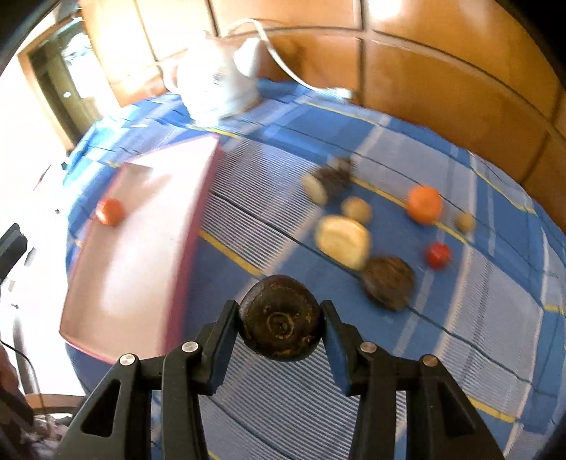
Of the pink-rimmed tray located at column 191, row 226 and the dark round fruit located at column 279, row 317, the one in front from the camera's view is the dark round fruit.
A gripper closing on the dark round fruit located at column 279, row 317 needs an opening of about 4.0 cm.
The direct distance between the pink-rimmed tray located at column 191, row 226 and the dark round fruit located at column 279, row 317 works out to 14.3 cm.
